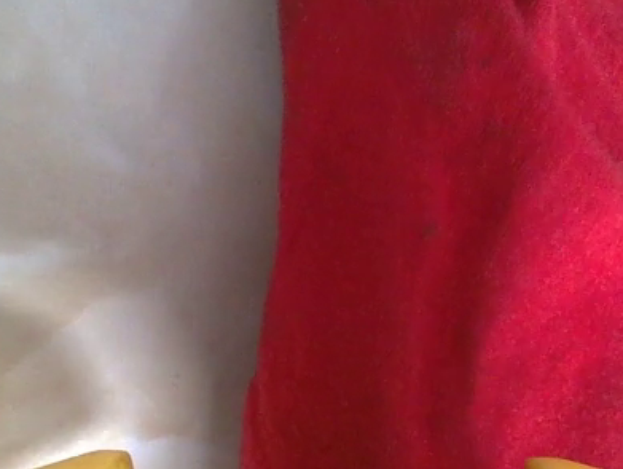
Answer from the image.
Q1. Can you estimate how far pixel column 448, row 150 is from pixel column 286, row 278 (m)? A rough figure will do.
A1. Close to 0.03 metres.

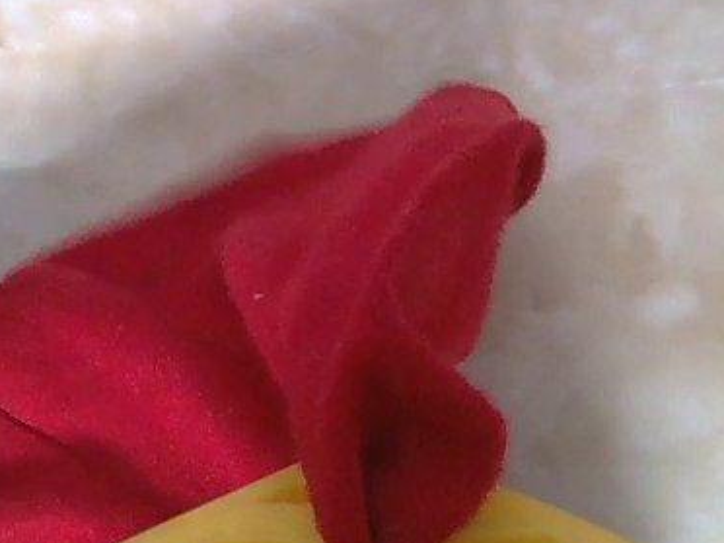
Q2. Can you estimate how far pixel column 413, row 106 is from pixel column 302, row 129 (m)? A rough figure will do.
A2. Close to 0.04 metres.

